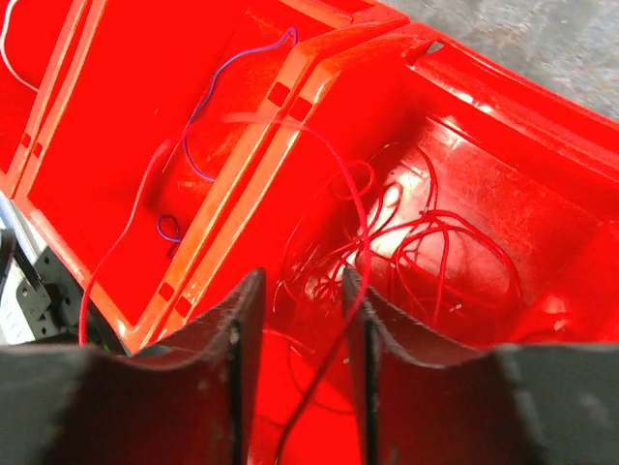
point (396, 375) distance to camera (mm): 74
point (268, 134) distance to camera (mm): 131
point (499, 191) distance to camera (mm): 166
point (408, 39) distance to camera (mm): 142
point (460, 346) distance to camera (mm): 77
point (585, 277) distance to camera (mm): 147
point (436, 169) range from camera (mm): 178
